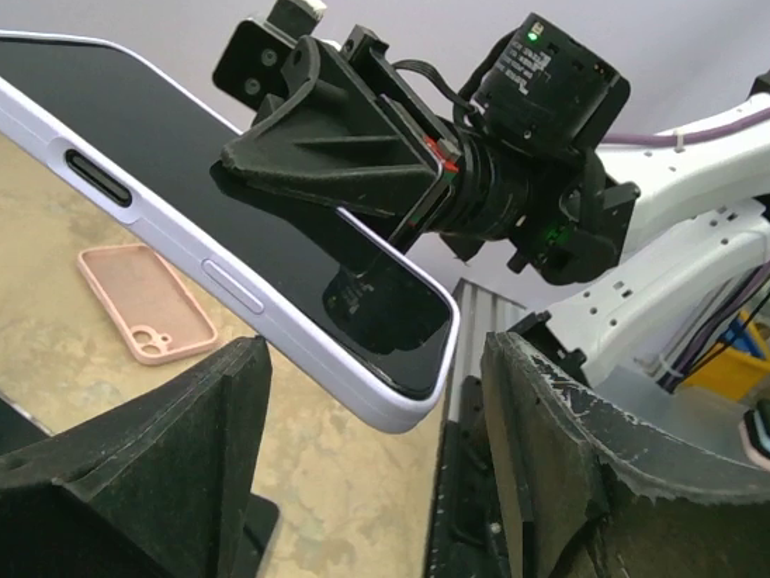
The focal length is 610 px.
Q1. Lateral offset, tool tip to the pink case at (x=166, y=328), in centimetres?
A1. 21.0 centimetres to the left.

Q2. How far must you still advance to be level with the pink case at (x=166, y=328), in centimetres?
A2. Approx. 22.9 centimetres.

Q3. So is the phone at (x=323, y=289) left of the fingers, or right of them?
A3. Left.

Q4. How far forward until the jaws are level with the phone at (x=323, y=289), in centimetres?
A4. Approx. 1.6 centimetres.

